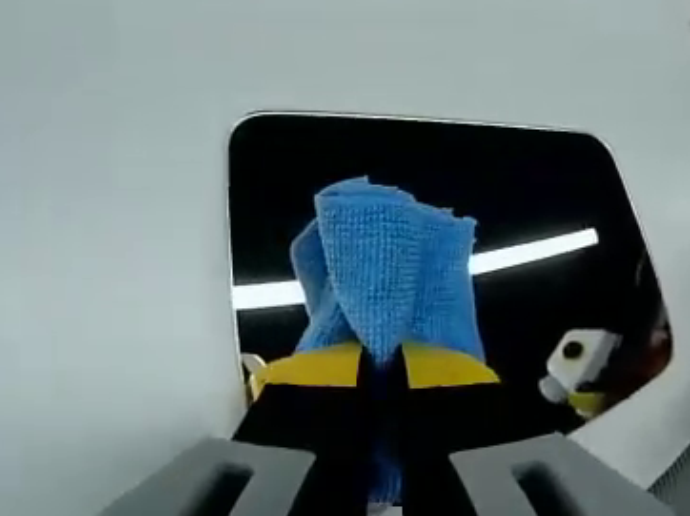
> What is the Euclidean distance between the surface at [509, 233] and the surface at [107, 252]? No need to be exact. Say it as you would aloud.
seventeen centimetres
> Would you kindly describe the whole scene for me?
A gripper, seen from its own camera, pinches a bunched blue textured cloth between its fingers over a glossy black panel with rounded corners. The panel is surrounded by a plain light grey or white surface and reflects a bright white strip of light. A white and yellow shape with a dark round spot also shows in the panel's lower right, apparently as a reflection.
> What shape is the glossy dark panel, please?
An irregular polygon with rounded corners
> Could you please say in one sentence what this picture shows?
A gripper with yellow-and-black fingers is holding a folded blue cloth against a shiny black panel set in a pale surface.
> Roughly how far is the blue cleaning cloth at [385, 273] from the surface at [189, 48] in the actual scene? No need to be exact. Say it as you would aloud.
fifteen centimetres
